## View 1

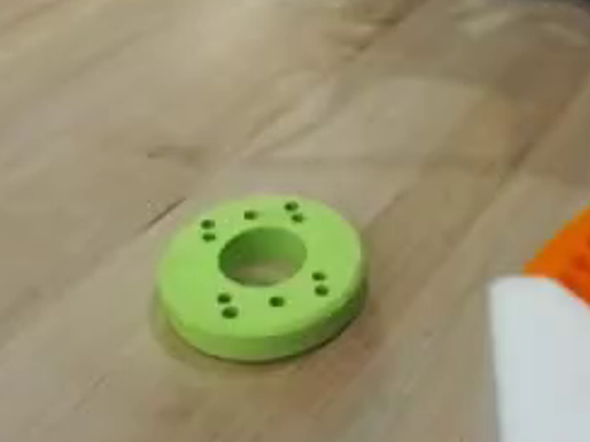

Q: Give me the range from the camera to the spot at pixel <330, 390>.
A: Around 0.358m
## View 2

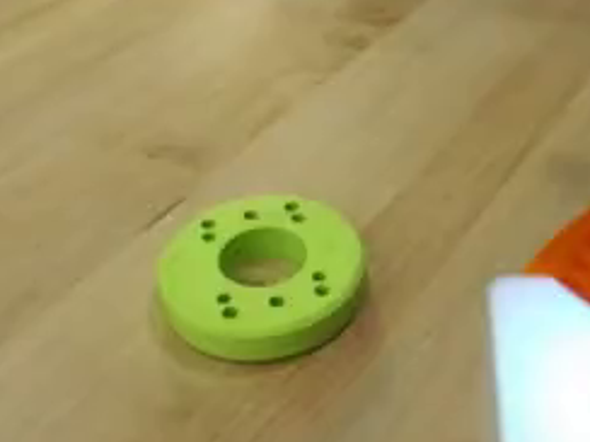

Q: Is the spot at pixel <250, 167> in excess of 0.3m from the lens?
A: Yes
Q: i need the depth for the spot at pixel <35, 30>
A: Around 0.605m
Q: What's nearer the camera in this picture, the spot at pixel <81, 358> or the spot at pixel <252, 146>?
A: The spot at pixel <81, 358>
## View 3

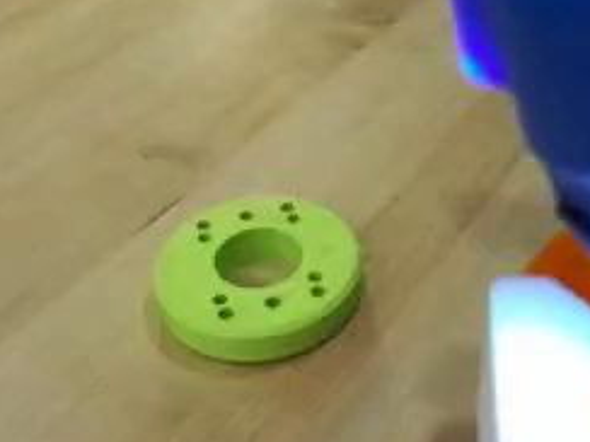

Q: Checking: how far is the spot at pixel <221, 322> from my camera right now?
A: Around 0.366m
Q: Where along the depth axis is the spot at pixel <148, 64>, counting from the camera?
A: Around 0.561m
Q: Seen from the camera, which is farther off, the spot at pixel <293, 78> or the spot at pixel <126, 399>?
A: The spot at pixel <293, 78>
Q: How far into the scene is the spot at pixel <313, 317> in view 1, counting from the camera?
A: Around 0.363m
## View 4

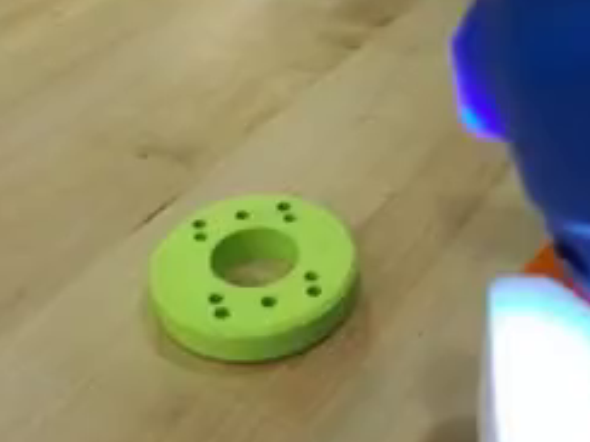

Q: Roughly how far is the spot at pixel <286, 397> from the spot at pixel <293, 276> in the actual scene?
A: Around 0.051m
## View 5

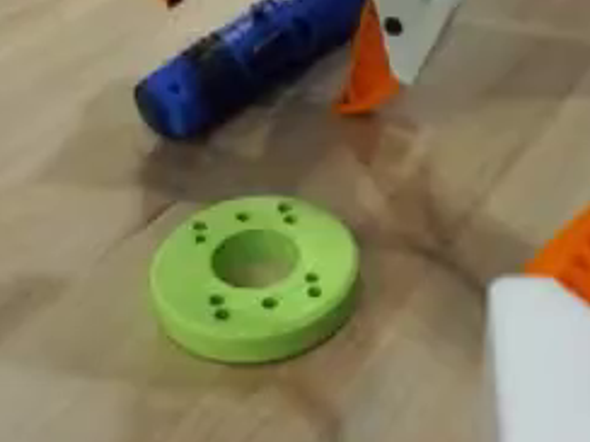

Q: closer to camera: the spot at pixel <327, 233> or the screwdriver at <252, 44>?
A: The spot at pixel <327, 233>
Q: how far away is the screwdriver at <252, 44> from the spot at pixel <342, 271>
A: Around 0.175m
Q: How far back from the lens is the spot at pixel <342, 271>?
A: Around 0.381m
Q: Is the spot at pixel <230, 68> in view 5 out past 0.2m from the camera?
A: Yes
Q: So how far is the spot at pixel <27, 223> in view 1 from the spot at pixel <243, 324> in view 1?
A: Around 0.145m
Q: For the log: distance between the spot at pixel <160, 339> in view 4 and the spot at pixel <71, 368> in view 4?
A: Around 0.036m
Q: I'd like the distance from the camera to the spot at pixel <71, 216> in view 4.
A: Around 0.454m
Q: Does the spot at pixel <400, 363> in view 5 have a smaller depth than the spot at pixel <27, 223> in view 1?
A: Yes
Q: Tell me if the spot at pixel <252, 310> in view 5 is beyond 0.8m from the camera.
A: No
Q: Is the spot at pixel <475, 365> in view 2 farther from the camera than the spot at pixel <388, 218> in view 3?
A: No
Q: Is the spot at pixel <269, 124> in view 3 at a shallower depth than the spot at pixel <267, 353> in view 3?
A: No
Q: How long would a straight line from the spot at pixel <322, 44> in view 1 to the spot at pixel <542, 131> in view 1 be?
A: Around 0.162m
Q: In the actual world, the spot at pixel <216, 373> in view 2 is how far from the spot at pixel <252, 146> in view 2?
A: Around 0.157m
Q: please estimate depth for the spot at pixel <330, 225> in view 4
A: Around 0.402m
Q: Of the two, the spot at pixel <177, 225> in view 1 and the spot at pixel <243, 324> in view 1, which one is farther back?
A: The spot at pixel <177, 225> in view 1
